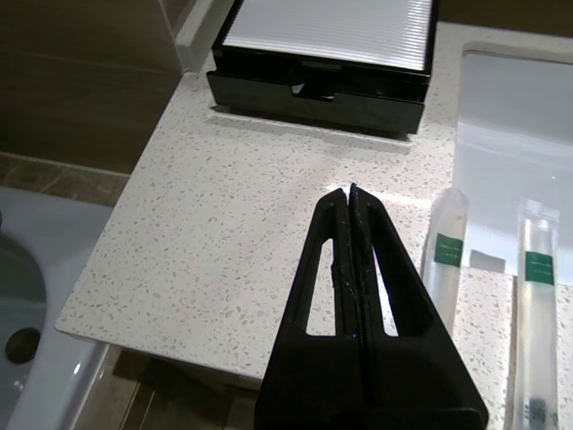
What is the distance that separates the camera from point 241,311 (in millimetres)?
362

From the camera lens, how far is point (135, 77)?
0.536 m

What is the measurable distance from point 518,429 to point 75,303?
0.367 m

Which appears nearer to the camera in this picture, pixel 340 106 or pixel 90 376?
pixel 340 106

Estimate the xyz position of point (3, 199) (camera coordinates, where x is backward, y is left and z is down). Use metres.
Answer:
(-0.736, 0.470, -0.025)

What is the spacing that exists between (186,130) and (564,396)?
42.1 centimetres

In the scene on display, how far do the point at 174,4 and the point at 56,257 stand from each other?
429 millimetres

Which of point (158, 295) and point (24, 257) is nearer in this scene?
point (158, 295)

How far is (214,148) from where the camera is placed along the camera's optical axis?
449 mm

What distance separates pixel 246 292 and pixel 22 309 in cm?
91.9

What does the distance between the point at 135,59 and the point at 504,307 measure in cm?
46.9

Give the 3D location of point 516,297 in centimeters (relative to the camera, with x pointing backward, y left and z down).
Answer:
(-34.6, -19.4, 6.9)

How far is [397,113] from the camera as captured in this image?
1.319 feet

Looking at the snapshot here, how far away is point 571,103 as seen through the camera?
20.67 inches

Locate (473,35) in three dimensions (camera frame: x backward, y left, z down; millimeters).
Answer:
(-505, -227, -217)

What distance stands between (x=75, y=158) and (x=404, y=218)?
0.622m

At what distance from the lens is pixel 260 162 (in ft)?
1.430

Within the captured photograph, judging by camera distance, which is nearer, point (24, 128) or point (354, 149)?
point (354, 149)

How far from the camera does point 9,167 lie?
80.1 centimetres

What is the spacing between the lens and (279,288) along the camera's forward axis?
370 mm

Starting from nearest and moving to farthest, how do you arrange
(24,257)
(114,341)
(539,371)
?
1. (539,371)
2. (114,341)
3. (24,257)

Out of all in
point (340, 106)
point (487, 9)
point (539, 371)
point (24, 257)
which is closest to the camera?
point (539, 371)

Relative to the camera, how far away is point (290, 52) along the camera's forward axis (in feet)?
1.352
